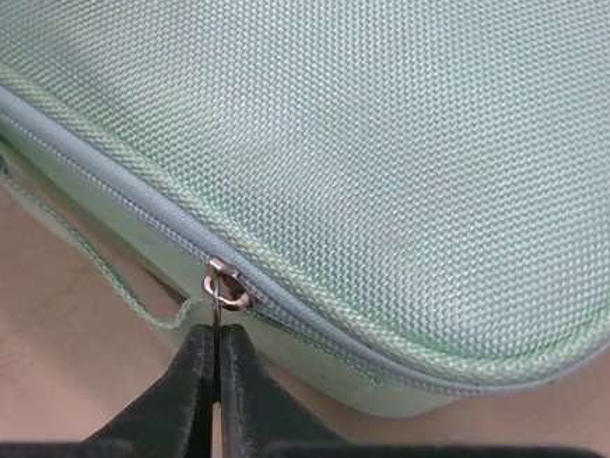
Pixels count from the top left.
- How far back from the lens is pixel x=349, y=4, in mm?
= 155
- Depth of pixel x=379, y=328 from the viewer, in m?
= 0.128
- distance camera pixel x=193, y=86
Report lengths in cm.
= 14.2
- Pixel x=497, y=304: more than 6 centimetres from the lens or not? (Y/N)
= Y.
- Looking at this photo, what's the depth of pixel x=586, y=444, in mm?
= 210
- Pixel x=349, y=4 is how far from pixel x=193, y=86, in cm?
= 4.4
